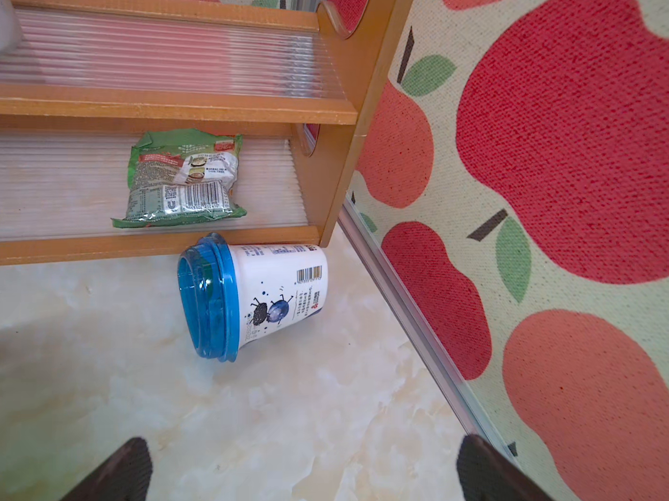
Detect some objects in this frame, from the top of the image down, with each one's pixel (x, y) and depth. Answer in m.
green snack packet: [189, 176]; 0.340 m
white plastic container: [233, 297]; 0.232 m

